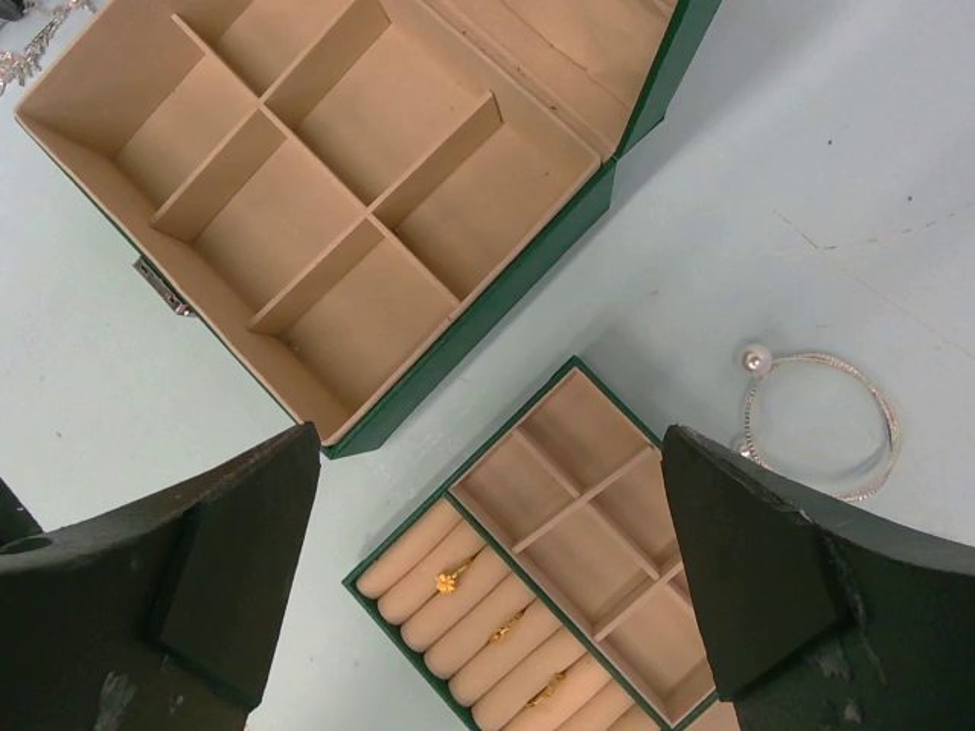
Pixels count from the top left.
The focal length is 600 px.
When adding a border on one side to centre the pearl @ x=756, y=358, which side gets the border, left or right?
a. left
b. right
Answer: b. right
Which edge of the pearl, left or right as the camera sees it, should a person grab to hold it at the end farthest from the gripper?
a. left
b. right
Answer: b. right
